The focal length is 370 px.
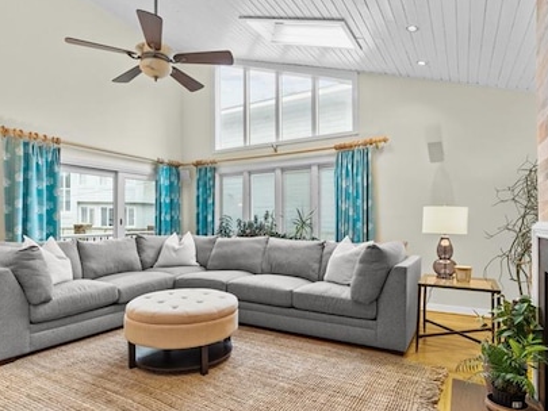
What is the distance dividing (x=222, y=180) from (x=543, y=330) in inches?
195

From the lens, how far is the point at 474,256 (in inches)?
167

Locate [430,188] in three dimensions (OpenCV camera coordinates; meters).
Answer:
(1.84, -0.19, 4.44)

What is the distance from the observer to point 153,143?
586 centimetres

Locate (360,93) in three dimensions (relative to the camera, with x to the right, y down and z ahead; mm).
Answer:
(1109, -1438, 4880)

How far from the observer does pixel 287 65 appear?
5.44 meters

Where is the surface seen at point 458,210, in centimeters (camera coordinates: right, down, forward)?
(165, 5, 340)

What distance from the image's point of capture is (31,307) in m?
2.82

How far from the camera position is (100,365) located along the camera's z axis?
2.64 meters

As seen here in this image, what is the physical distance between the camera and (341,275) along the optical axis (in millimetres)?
3530

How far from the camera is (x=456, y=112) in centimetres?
430

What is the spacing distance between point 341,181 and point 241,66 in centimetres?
258

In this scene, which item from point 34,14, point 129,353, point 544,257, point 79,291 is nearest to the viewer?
point 544,257

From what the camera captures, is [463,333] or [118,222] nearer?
[463,333]

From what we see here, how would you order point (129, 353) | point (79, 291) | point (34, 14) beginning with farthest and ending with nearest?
point (34, 14), point (79, 291), point (129, 353)

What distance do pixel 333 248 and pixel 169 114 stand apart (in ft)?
12.4

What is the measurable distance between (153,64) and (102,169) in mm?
2771

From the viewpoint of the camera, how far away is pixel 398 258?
10.4 ft

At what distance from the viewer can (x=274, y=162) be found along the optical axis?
18.4 ft

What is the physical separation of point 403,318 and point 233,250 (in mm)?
2189

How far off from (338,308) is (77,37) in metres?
4.57

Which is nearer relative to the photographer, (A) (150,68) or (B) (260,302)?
(A) (150,68)

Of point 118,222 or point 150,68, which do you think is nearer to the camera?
point 150,68
